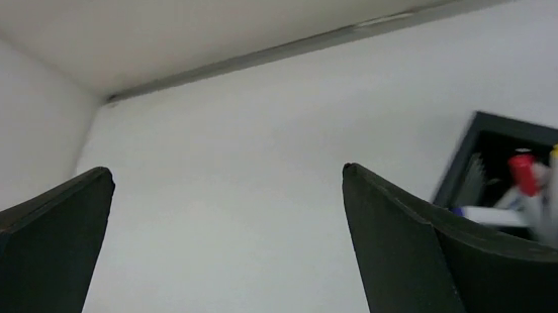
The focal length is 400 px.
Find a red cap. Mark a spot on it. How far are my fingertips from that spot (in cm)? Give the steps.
Where the fingertips would meet: pixel (226, 173), depth: about 14.9 cm
Red cap: pixel (520, 164), depth: about 28.0 cm
Forward = object depth - fingertip depth = 28.0 - 14.9 = 13.1 cm
Right of the fingertips: about 20.4 cm
Down from the fingertips: about 1.1 cm
Straight-line distance = sqrt(forward^2 + right^2 + down^2) = sqrt(13.1^2 + 20.4^2 + 1.1^2) = 24.3 cm
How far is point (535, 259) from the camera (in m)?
0.061
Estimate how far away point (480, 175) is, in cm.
33.7
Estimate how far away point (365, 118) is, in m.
0.518
